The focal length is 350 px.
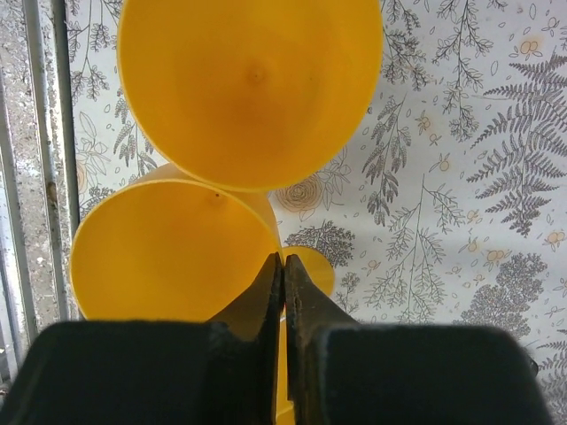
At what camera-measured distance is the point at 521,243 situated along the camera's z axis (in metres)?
0.329

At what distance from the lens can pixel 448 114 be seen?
282 mm

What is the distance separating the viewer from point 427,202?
308 millimetres

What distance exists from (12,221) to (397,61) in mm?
338

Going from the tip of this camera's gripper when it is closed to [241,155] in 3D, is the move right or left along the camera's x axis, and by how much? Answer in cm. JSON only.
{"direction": "left", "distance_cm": 1.9}

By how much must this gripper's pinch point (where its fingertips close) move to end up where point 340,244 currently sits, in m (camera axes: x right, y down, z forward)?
(0.050, 0.007, 0.167)

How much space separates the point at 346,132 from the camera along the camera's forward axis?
119 mm

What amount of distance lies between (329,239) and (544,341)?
27.6cm

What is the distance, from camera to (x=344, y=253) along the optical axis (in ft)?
1.050

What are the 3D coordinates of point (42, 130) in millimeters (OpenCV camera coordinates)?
(-188, -66, 264)

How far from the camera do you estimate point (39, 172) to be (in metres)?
0.274

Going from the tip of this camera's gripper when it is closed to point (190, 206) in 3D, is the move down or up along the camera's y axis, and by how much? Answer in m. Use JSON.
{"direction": "up", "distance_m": 0.024}

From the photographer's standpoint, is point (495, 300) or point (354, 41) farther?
point (495, 300)

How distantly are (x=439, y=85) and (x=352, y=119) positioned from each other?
19.7 centimetres

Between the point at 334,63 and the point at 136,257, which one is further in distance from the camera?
the point at 136,257

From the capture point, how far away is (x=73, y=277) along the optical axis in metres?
0.132

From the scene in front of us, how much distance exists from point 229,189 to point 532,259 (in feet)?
1.123

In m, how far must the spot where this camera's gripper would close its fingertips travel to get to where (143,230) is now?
0.075

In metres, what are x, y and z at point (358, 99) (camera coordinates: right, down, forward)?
(0.025, -0.040, 0.119)

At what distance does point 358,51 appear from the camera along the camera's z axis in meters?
0.120

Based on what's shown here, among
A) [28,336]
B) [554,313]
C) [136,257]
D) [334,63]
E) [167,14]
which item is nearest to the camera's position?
[167,14]

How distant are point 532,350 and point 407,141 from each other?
0.932ft

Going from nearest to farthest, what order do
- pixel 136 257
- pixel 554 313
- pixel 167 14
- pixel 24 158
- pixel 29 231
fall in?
pixel 167 14, pixel 136 257, pixel 24 158, pixel 29 231, pixel 554 313

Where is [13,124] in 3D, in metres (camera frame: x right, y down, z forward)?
(-0.208, -0.070, 0.261)

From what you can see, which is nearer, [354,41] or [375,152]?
[354,41]

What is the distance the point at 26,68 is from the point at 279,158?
229 mm

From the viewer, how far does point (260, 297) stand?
0.094 meters
